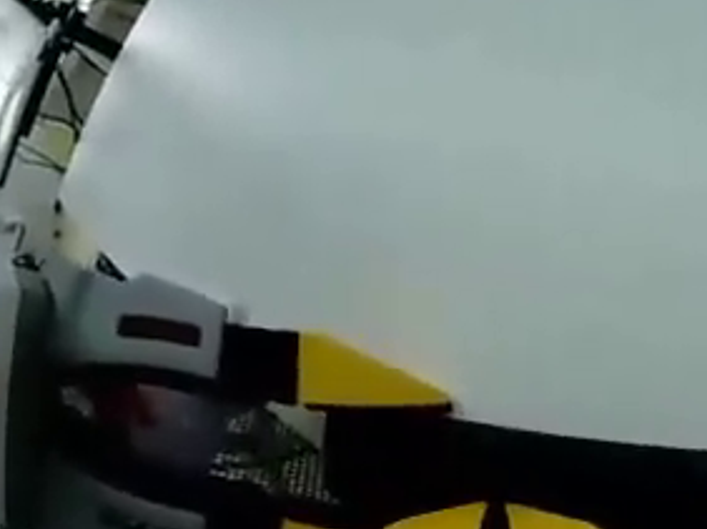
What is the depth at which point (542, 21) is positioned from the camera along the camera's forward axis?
0.180 metres

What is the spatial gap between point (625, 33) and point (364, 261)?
0.429ft

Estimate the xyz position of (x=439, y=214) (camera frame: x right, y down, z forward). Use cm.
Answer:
(3.1, -1.8, 18.8)

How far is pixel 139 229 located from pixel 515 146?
1.059ft

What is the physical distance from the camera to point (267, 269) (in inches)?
10.04

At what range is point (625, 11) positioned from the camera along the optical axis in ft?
0.508

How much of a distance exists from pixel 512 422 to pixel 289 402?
6.6cm

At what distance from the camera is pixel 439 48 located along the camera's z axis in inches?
8.47

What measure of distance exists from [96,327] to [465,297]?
11.8cm

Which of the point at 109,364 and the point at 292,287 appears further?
the point at 292,287

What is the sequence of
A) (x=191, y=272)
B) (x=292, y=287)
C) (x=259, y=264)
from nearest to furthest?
(x=292, y=287) → (x=259, y=264) → (x=191, y=272)

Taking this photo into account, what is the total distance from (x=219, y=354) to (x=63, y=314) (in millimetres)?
51

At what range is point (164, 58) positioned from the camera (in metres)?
0.511

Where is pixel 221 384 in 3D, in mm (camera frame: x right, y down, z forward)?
(-39, 34, 147)

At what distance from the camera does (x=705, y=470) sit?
9.9 centimetres

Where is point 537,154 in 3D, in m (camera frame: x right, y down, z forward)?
(0.061, -0.037, 0.166)

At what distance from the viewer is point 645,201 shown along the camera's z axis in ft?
0.445

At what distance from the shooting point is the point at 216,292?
28.4cm

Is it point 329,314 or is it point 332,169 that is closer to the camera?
point 329,314

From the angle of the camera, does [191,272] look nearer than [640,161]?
No

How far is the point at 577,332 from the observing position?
14.1 centimetres

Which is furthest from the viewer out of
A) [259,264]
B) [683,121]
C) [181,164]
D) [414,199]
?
[181,164]
